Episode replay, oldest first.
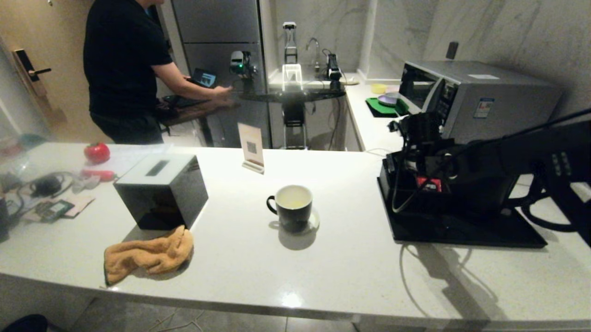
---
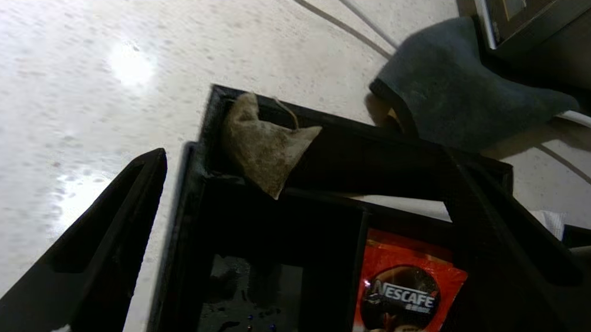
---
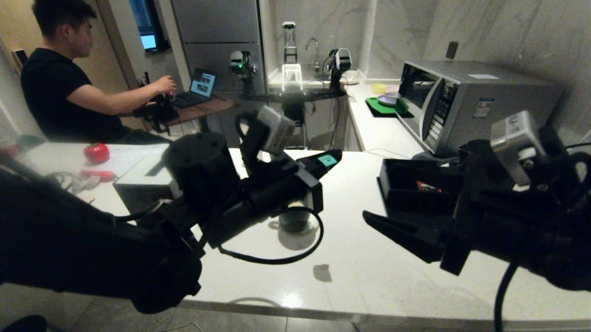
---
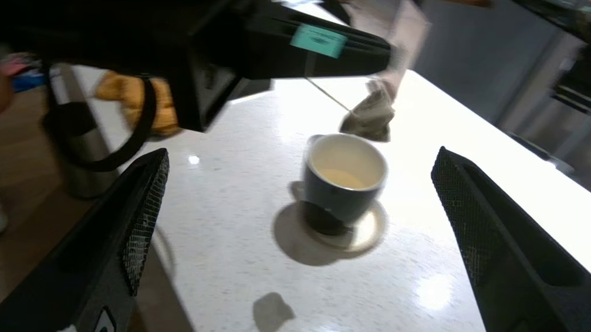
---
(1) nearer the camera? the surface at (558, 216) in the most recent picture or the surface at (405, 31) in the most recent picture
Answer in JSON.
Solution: {"estimate": "surface at (558, 216) in the most recent picture"}
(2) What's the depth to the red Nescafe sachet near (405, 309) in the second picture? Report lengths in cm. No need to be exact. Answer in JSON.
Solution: {"estimate_cm": 20}
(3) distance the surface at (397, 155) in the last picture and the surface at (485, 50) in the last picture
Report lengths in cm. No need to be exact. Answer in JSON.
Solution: {"estimate_cm": 127}
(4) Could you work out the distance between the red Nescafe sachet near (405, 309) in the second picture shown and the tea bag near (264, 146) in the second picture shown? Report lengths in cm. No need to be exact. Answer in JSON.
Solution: {"estimate_cm": 12}
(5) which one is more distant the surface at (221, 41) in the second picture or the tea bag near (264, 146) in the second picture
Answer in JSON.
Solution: {"estimate": "surface at (221, 41) in the second picture"}
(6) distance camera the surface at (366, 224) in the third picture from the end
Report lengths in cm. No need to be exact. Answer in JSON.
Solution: {"estimate_cm": 18}
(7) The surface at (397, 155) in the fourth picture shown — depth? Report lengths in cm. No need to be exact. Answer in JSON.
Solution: {"estimate_cm": 59}
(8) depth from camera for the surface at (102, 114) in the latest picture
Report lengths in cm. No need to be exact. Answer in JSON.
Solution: {"estimate_cm": 55}
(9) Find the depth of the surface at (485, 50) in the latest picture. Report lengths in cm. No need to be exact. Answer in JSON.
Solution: {"estimate_cm": 160}
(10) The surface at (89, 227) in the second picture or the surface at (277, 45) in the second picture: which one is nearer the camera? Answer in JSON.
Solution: {"estimate": "surface at (89, 227) in the second picture"}
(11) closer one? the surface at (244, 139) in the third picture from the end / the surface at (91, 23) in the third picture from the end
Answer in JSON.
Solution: {"estimate": "surface at (244, 139) in the third picture from the end"}
